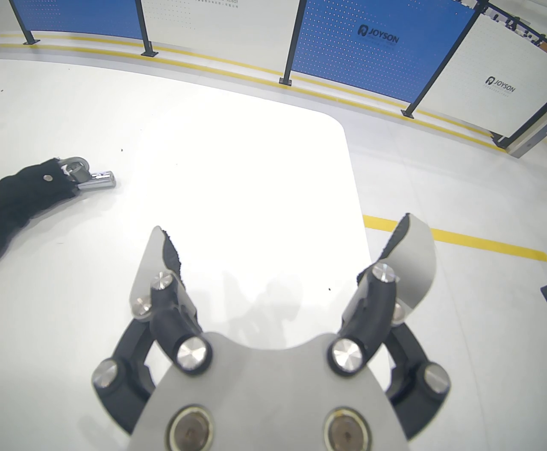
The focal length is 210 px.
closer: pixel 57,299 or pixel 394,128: pixel 57,299
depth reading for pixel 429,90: 2021 mm
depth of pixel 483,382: 865 mm
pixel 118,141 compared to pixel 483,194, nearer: pixel 118,141
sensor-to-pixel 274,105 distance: 408 mm
